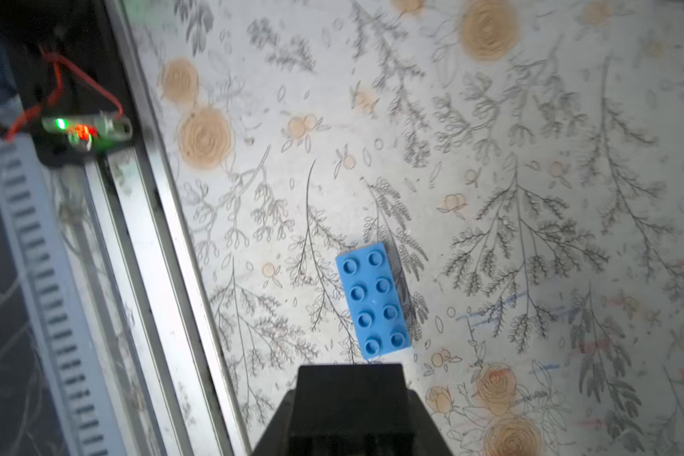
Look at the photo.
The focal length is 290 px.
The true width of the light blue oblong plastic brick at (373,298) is 0.032m.
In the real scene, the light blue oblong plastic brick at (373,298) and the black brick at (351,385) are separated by 0.099m, point to point.
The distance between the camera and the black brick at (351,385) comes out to 0.080m.
